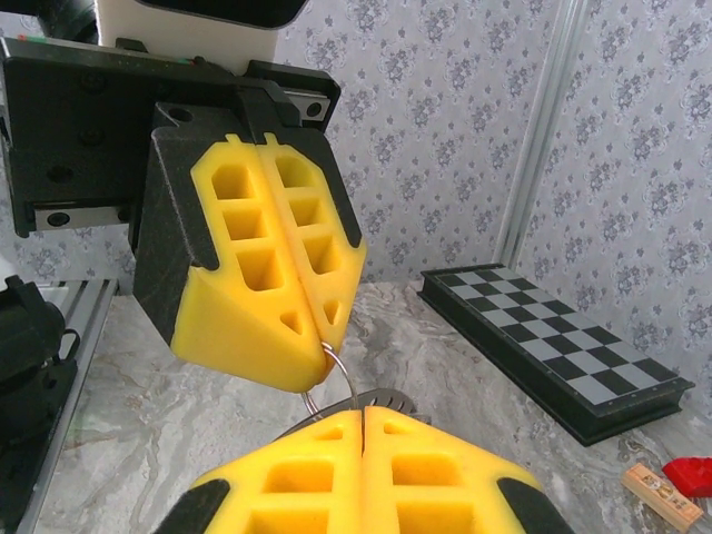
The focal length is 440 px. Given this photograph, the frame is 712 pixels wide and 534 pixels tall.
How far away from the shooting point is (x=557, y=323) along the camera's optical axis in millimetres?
632

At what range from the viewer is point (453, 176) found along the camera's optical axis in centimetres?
80.2

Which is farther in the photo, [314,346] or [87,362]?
[87,362]

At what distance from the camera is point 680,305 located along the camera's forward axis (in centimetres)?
59.0

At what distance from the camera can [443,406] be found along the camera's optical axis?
0.50 metres

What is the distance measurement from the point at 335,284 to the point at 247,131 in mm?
48

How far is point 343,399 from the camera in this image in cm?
49.7

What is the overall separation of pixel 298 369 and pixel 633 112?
73.7 cm

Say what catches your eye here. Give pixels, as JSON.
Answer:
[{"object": "keyring", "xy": [349, 378]}]

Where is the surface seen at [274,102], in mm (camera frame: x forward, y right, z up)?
(128, -25, 49)

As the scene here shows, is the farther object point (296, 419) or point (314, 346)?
point (296, 419)

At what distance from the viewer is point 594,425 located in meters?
0.46

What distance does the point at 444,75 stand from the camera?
71.3 cm

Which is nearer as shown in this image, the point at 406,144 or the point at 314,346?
the point at 314,346

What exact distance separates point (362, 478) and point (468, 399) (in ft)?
1.61

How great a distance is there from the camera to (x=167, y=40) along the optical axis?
0.13 metres

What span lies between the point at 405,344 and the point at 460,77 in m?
0.45

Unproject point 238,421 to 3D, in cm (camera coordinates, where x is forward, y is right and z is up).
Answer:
(45.1, -12.4, -16.0)
